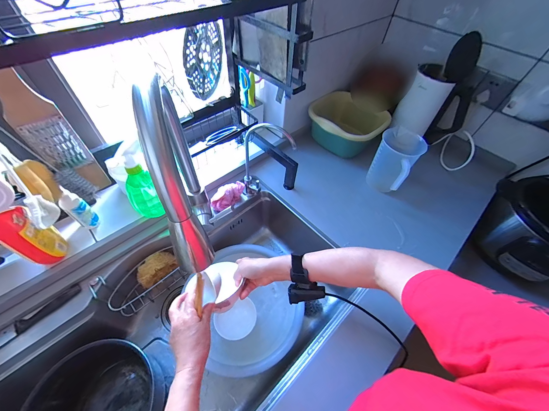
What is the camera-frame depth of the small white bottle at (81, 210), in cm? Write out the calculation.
Edges: (60, 189), (100, 222)
True span across the line of sight ≈ 11.5 cm
Span in pixels = sqrt((100 - 60)^2 + (222 - 189)^2) = 52 px
Focal length ≈ 230 px
Depth = focal length * true span / span in pixels = 230 * 11.5 / 52 = 50.9 cm
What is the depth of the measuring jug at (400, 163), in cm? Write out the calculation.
Edges: (411, 132), (371, 186)
True span across the line of sight ≈ 20.1 cm
Span in pixels = sqrt((411 - 371)^2 + (186 - 132)^2) = 67 px
Depth = focal length * true span / span in pixels = 230 * 20.1 / 67 = 69.0 cm
